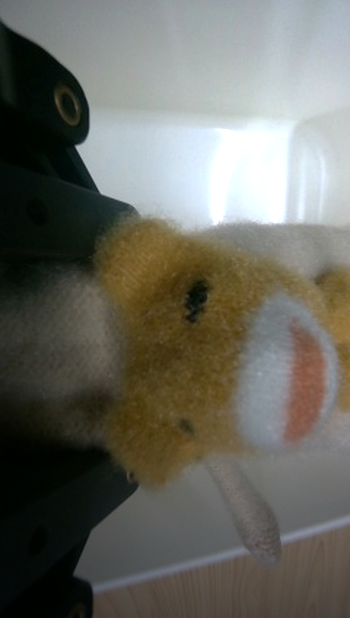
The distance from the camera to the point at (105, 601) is 0.246 metres.
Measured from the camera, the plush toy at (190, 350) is 0.064 metres away.
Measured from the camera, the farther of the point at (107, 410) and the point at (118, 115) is the point at (118, 115).
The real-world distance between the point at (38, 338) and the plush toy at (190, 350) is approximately 0.034 metres.
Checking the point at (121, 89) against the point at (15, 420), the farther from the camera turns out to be the point at (121, 89).
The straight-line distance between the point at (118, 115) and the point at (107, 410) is 0.156 metres.
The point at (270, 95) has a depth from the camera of 0.162 metres.
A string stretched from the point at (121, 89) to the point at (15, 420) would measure 0.162 metres.
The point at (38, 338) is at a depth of 0.070 metres.
